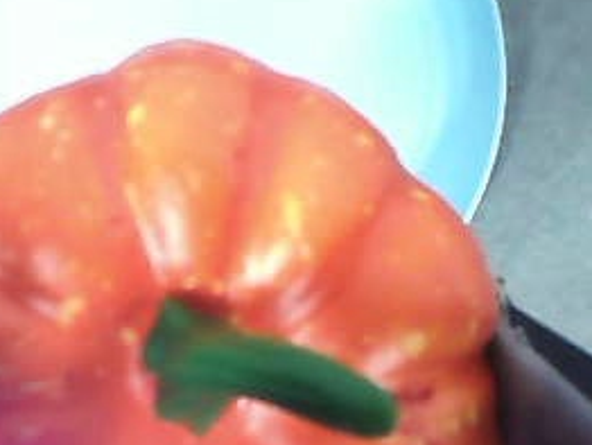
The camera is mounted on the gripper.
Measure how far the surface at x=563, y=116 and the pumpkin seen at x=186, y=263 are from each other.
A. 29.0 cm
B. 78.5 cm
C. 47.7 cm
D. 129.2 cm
A. 29.0 cm
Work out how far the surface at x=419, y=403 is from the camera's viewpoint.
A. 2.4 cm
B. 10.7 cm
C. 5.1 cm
B. 10.7 cm
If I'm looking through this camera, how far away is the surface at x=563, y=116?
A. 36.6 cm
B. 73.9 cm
A. 36.6 cm
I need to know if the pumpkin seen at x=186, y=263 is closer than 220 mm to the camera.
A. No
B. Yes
B. Yes
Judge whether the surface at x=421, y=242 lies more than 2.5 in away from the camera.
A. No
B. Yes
B. Yes
